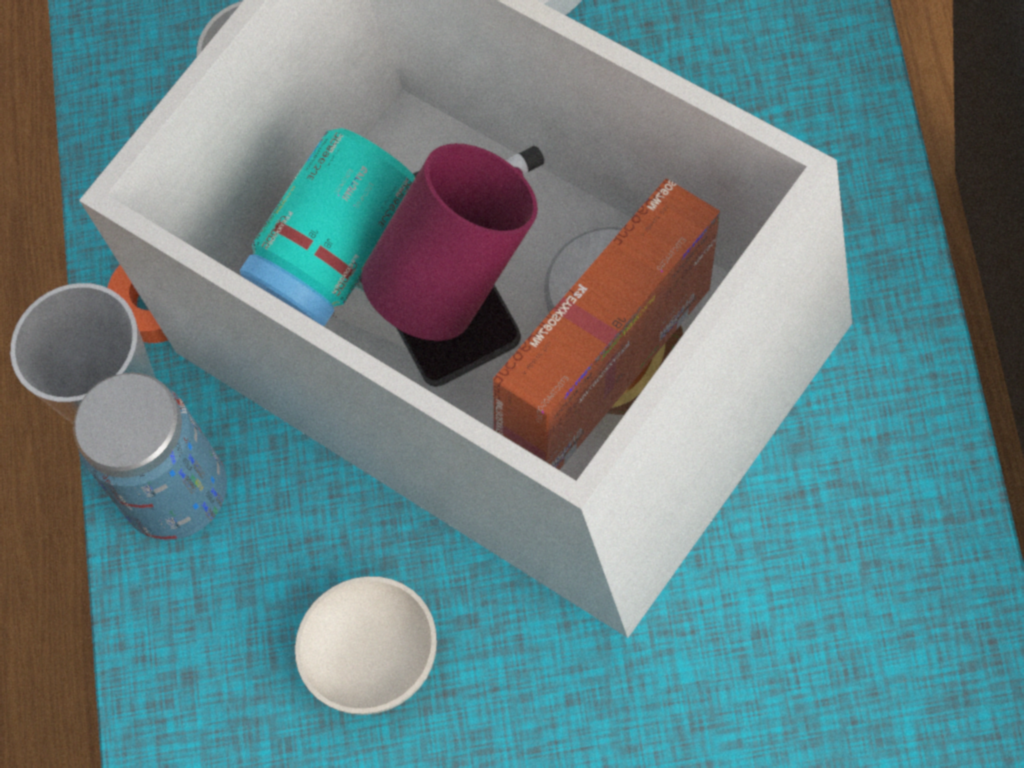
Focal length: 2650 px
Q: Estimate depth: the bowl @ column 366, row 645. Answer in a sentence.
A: That's 1.70 meters.
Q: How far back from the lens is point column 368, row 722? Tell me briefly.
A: 1.69 meters.
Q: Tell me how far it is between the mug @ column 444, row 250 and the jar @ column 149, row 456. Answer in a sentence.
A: It's about 0.23 meters.
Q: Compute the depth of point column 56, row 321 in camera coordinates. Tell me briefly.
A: 1.76 meters.
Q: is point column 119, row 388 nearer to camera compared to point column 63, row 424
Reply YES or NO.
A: YES
